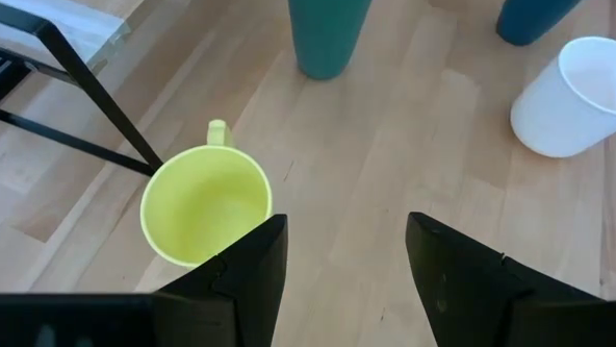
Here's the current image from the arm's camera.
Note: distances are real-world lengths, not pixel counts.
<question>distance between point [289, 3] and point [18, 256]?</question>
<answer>32.5 cm</answer>
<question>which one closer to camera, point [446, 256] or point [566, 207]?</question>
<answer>point [446, 256]</answer>
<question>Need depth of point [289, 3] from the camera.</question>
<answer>30.6 cm</answer>
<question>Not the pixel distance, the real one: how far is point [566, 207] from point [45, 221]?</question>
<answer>49.3 cm</answer>
